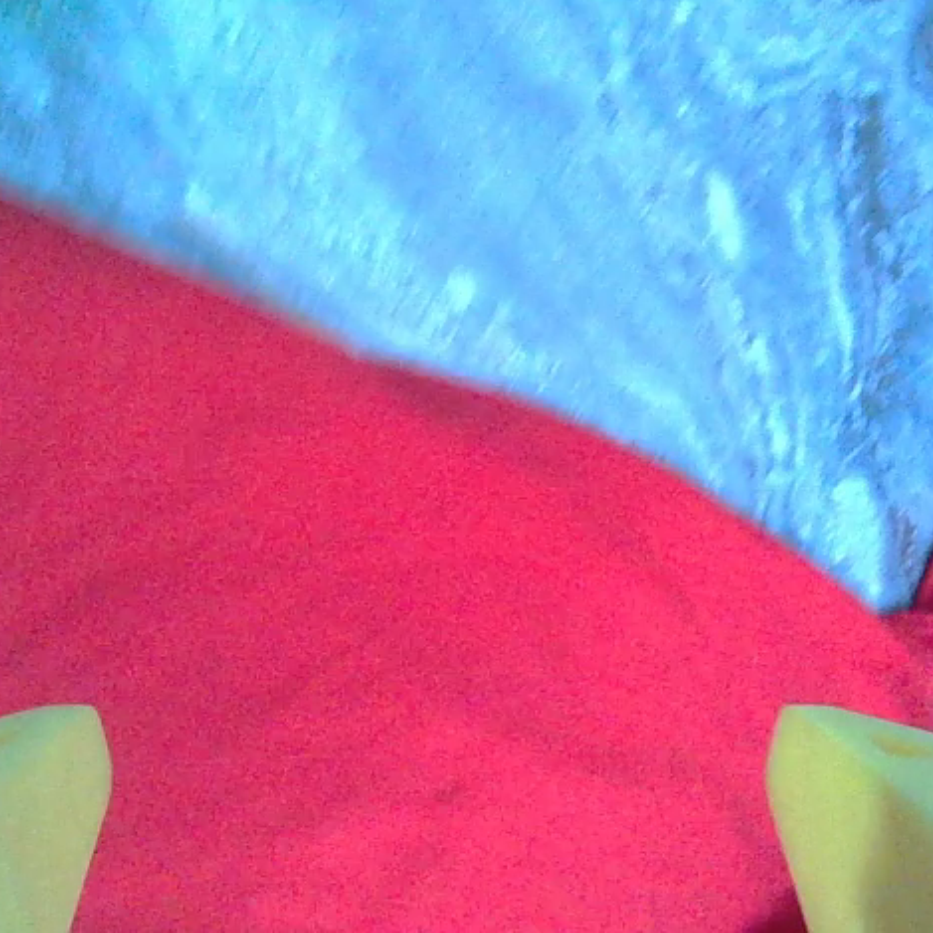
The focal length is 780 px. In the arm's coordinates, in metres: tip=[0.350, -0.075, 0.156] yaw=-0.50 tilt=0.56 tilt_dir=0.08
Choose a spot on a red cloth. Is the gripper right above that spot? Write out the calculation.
Red cloth: at (426, 663)
Where the gripper would land: (201, 519)
Gap right in the image: about 0.071 m
Gap up in the image: about -0.056 m
Image right, in the arm's axes = (cos(yaw), sin(yaw)) = (cos(-0.50), sin(-0.50)) = (0.878, -0.479)
Image up, in the arm's axes = (-sin(yaw), cos(yaw)) = (0.479, 0.878)
Move = gap right * image right + gap up * image up = 0.071 * (0.878, -0.479) + (-0.056) * (0.479, 0.878) = (0.036, -0.083) m
New position = tip + move = (0.350, -0.075) + (0.036, -0.083) = (0.386, -0.158) m
Distance to move = sqrt(0.036^2 + (-0.083)^2) = 0.090 m
Lined up (within 0.02 m)? 0.090 >= 0.02, so no
